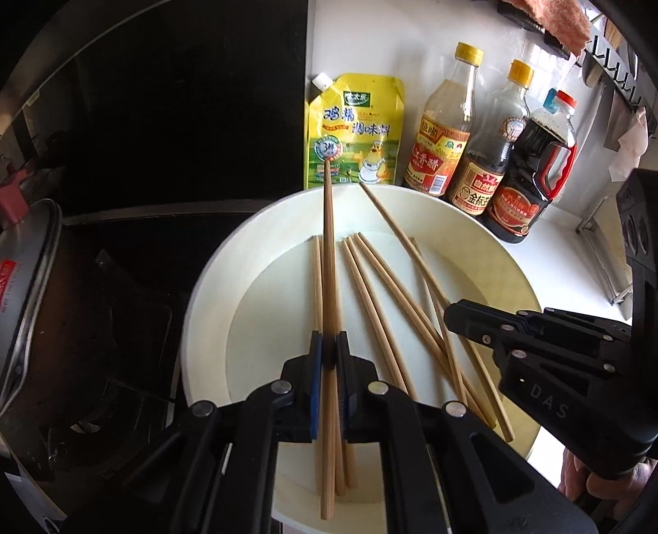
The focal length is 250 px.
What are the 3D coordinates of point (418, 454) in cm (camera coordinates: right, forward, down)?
(2.3, 4.9, 4.5)

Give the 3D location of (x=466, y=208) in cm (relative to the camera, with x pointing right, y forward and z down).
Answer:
(19.9, 31.4, -9.5)

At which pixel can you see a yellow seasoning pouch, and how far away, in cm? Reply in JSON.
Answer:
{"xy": [353, 131], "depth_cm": 29.0}

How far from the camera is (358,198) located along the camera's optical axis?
0.783 ft

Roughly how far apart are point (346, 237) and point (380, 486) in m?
0.237

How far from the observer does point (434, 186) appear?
29.6 cm

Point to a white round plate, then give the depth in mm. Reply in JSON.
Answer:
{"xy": [230, 287], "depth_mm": 197}

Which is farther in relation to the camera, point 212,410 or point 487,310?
point 487,310

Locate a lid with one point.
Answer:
[24,295]

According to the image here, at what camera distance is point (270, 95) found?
20.0 cm

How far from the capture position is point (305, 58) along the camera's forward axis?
0.170 metres

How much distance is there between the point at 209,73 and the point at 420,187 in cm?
29.0

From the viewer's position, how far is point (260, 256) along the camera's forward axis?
0.224m

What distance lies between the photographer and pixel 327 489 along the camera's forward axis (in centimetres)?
12.9

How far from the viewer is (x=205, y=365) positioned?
149 mm

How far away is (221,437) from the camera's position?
6.3 centimetres

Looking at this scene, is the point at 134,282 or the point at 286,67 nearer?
the point at 286,67

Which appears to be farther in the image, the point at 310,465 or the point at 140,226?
the point at 140,226

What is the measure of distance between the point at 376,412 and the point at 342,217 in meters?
0.208

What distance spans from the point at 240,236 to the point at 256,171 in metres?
0.129
